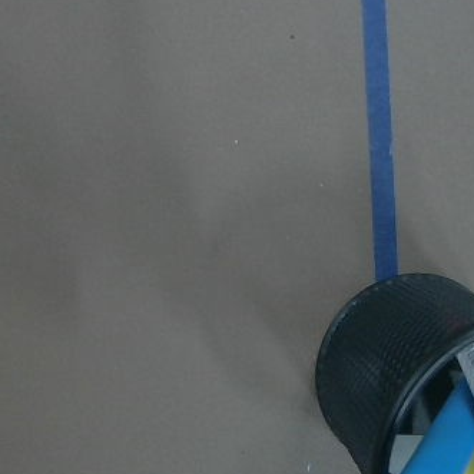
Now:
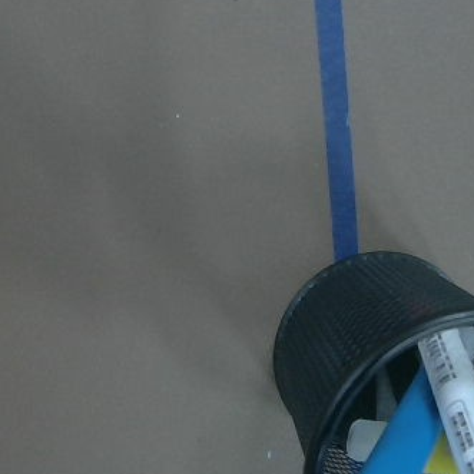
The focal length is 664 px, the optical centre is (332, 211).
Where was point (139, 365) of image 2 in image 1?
[189, 377]
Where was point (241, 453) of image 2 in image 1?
[282, 466]
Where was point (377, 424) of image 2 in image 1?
[413, 438]
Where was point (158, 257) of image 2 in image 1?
[212, 272]
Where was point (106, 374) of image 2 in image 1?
[158, 384]
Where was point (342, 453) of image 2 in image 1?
[383, 464]
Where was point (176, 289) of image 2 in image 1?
[228, 304]
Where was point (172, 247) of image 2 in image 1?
[226, 263]
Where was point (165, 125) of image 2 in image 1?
[224, 149]
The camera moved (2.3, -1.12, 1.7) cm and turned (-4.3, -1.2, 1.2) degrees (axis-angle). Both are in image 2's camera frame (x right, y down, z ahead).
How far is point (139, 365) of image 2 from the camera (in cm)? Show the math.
In image 1: (189, 377)
Lens distortion: small
With the camera's turn undone = (189, 377) rotated by (4.3, 1.2, -1.2) degrees = (209, 327)
Parallax in x = 209 - 139 = 70 px
Pixels from centre = 209 - 332 = -123 px
Depth = (focal length * move right - pixels from centre * move ahead) / parallax = (664 * 2.3 - (-123) * 1.7) / 70 = (1527.2 - (-209.1)) / 70 = 1736.3 / 70 = 24.8 cm
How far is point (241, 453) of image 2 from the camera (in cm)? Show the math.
In image 1: (282, 466)
Lens distortion: small
With the camera's turn undone = (282, 466) rotated by (4.3, 1.2, -1.2) degrees = (302, 411)
Parallax in x = 302 - 241 = 61 px
Pixels from centre = 302 - 332 = -30 px
Depth = (focal length * move right - pixels from centre * move ahead) / parallax = (664 * 2.3 - (-30) * 1.7) / 61 = (1527.2 - (-51)) / 61 = 1578.2 / 61 = 25.9 cm
